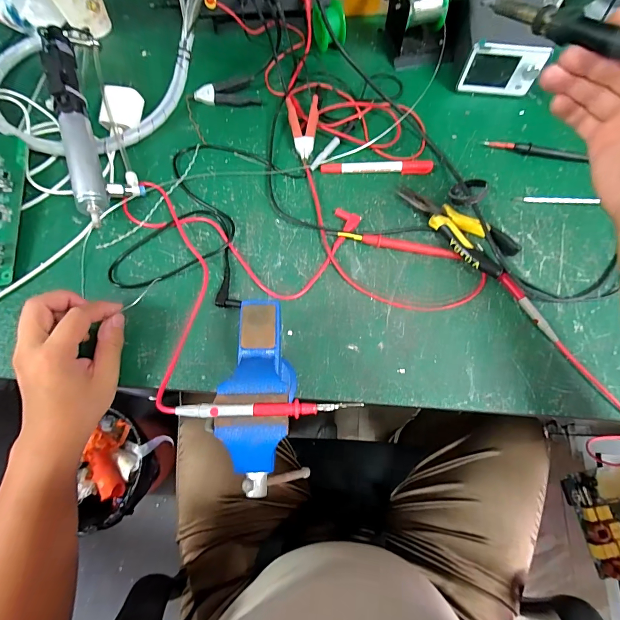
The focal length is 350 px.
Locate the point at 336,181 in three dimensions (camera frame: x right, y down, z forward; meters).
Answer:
(0.033, -0.161, 0.432)

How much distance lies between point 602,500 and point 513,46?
3.170 ft

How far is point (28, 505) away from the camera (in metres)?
0.290

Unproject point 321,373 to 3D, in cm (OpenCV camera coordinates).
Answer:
(1.2, 6.4, 35.1)

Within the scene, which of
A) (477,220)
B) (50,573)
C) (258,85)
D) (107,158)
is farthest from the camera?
(258,85)

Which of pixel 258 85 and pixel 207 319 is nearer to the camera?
pixel 207 319

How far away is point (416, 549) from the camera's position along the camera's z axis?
19.10 inches

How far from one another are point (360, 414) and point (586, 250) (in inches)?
31.15

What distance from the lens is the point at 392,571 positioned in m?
0.387

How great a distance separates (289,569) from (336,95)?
595mm

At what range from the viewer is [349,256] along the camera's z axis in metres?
0.396

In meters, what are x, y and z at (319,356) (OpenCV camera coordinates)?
(0.010, 0.047, 0.357)

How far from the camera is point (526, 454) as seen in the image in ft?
1.699

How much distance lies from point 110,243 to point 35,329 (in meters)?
0.139

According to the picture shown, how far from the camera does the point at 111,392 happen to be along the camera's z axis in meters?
0.331

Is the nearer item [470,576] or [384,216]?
[384,216]

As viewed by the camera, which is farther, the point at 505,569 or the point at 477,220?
the point at 505,569

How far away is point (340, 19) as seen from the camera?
47.6 cm

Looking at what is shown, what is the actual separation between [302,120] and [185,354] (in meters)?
0.332

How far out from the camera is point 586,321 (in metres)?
0.375

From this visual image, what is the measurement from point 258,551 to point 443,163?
1.828 ft

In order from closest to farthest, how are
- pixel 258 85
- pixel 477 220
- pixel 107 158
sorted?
pixel 477 220
pixel 107 158
pixel 258 85

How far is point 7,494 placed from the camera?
0.293 m
